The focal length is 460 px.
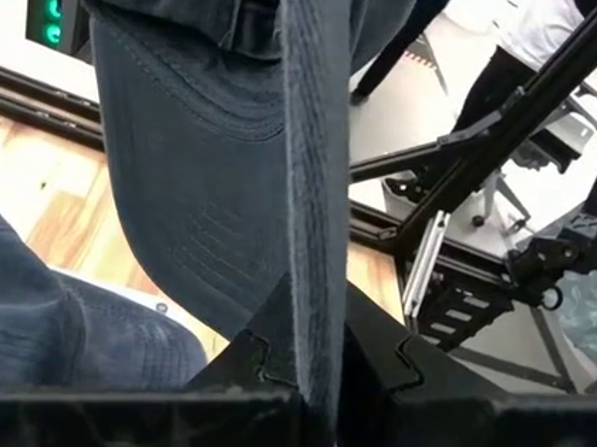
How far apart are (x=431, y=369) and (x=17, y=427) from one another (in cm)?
5.0

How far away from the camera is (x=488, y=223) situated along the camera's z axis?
2839 mm

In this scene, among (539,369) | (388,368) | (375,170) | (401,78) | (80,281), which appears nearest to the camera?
(388,368)

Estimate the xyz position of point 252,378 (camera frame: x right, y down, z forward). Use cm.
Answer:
(-0.6, 2.0, 6.0)

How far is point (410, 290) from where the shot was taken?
67.2 centimetres

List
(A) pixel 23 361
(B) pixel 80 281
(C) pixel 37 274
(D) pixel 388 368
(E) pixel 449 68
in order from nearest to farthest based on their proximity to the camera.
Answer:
(D) pixel 388 368 < (A) pixel 23 361 < (C) pixel 37 274 < (B) pixel 80 281 < (E) pixel 449 68

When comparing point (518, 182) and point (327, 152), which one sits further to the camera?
point (518, 182)

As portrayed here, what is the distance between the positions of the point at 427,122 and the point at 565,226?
9.270ft

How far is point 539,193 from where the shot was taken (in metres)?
3.188

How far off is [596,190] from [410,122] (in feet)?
8.832

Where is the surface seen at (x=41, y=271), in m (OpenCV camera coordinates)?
(-0.144, 0.027, 0.249)

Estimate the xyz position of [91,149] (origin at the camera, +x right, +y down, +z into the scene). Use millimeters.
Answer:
(-276, -99, 595)

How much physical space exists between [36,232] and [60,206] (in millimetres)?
46

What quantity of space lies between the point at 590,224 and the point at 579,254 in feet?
0.154

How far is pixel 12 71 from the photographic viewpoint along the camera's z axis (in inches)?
23.59

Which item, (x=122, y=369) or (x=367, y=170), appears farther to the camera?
(x=367, y=170)

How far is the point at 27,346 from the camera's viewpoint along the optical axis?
0.218 metres

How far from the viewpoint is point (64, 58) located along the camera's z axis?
68.4 centimetres

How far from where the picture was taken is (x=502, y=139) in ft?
1.891

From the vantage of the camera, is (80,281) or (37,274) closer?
(37,274)

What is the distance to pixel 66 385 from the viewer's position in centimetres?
23.0

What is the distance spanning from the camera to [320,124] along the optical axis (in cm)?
6.5

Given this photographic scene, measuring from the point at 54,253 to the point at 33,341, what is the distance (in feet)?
0.931
